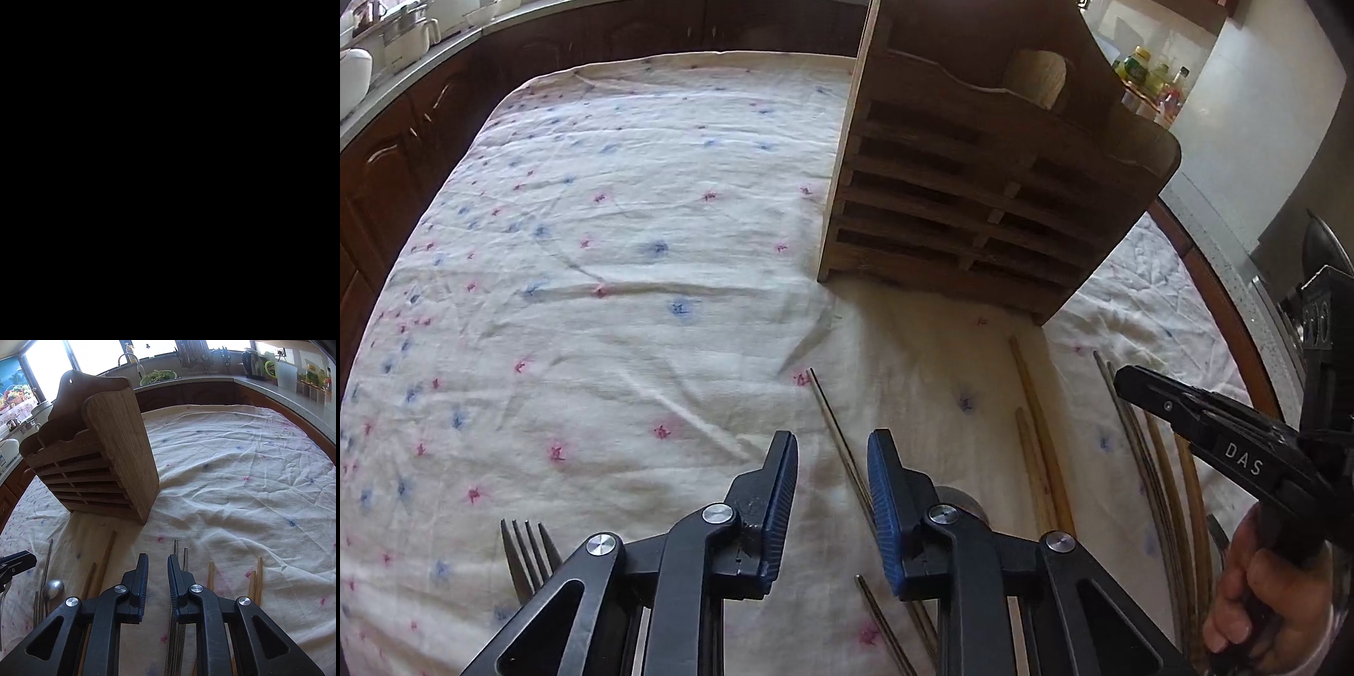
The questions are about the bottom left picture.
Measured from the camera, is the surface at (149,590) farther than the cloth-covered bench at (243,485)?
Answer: no
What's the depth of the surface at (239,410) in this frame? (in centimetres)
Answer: about 32.6 cm
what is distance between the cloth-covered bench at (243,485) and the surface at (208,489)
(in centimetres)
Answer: about 4.7 cm
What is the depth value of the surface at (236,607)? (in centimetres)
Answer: about 6.5 cm
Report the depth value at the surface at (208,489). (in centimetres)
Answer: about 19.1 cm
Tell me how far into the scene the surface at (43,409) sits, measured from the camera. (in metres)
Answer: about 1.013 m
